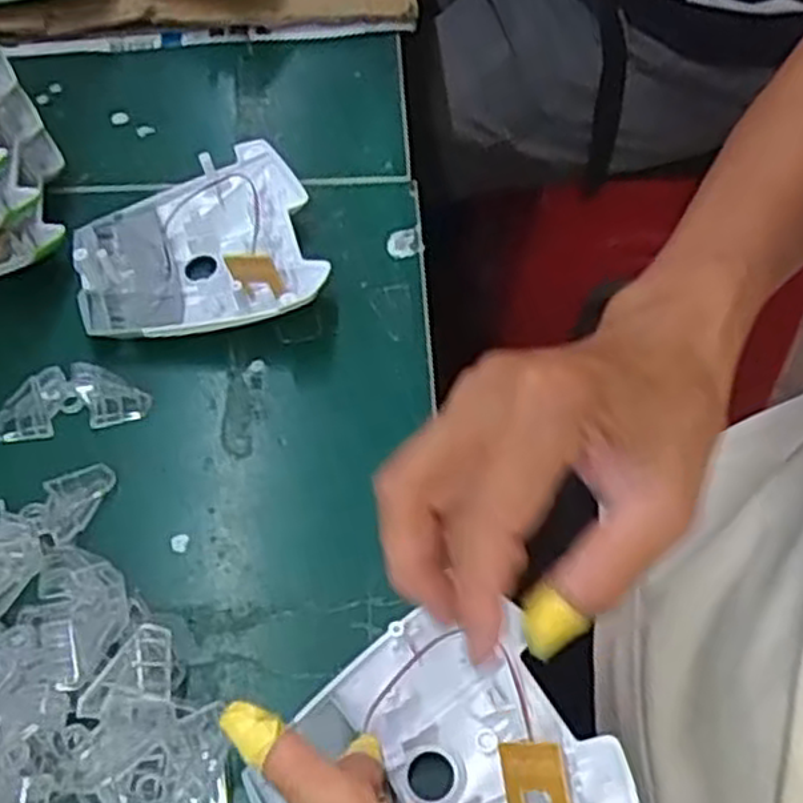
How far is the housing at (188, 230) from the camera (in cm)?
42.3
